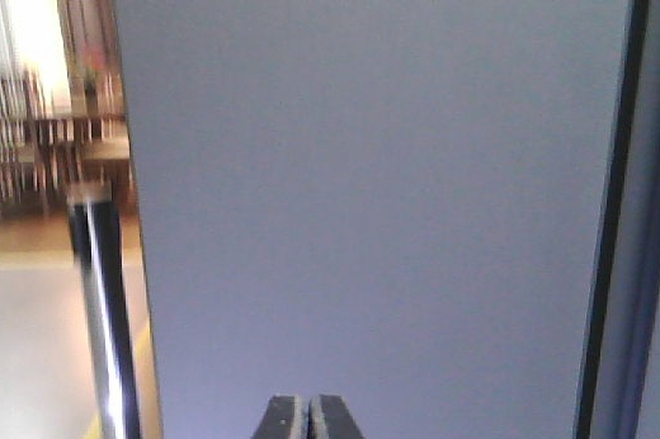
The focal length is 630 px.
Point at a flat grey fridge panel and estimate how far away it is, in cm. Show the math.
Pixel: (385, 216)
Endpoints: (150, 298), (588, 298)
Size in the image = 588 − 150 = 438 px
Actual size ≈ 37.4 cm
Depth = focal length × actual size / size in the image = 630 × 37.4 / 438 = 53.8 cm
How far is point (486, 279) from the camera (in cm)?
53.8
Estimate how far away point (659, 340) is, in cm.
54.9
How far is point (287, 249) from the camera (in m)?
0.52
